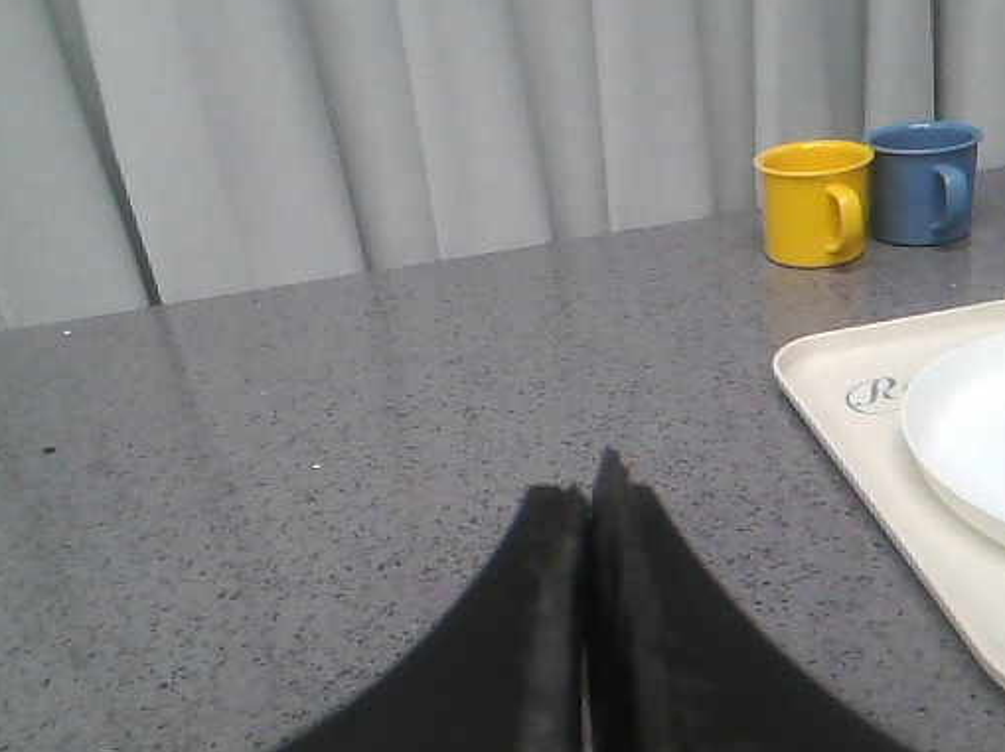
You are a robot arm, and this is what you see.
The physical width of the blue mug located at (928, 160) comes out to 0.063 metres.
